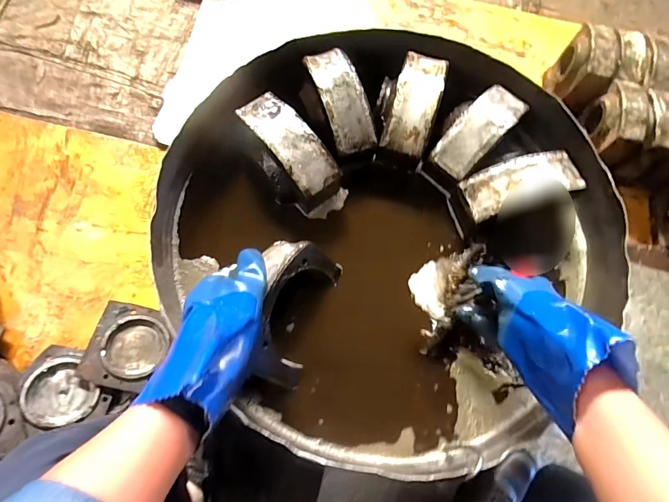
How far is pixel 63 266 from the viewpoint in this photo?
91.5 cm

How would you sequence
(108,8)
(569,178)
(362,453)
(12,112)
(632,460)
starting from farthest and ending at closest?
(108,8)
(12,112)
(569,178)
(362,453)
(632,460)

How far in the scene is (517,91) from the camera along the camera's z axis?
1.973 feet

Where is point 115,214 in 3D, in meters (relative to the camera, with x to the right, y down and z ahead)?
(-0.524, -0.088, 0.981)

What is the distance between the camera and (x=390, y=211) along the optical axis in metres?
0.595

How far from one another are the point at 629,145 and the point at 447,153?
619 millimetres

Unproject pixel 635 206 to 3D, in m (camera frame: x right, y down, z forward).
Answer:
(0.747, -0.110, 1.013)

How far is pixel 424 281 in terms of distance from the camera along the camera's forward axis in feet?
1.805

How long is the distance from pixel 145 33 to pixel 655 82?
4.290ft

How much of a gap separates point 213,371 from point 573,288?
50.0 cm

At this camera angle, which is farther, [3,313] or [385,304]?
[3,313]

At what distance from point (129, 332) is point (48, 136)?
22.71 inches

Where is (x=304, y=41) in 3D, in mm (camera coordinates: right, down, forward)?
(-42, -299, 583)

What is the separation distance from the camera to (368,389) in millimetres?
516

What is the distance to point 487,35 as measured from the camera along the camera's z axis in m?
1.200

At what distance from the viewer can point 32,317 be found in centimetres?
88.4

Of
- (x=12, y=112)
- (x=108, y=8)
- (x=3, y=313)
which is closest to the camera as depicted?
(x=3, y=313)

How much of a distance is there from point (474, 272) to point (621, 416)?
0.702 feet

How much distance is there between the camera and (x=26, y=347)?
2.797ft

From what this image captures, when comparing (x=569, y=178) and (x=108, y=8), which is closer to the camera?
(x=569, y=178)

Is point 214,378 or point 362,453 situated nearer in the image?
point 214,378

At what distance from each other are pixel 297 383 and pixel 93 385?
500 mm

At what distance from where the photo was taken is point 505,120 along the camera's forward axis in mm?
565
